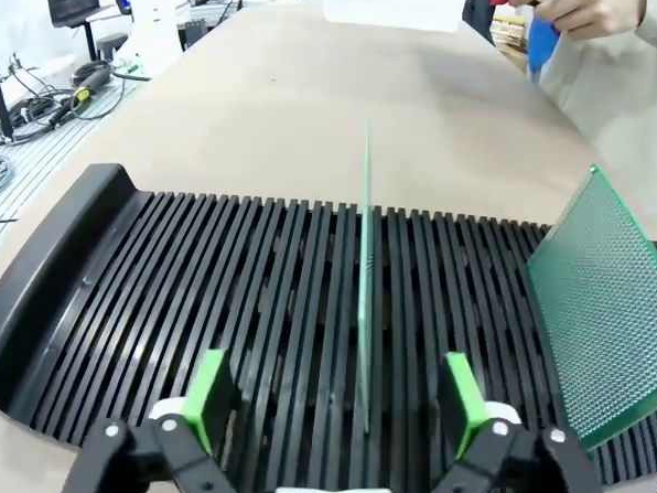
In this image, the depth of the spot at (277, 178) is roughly 31 cm.
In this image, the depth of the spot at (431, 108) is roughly 43 cm.
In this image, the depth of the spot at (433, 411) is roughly 16 cm.
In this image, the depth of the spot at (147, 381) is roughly 16 cm.
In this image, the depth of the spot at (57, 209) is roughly 21 cm.
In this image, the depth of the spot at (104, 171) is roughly 24 cm.
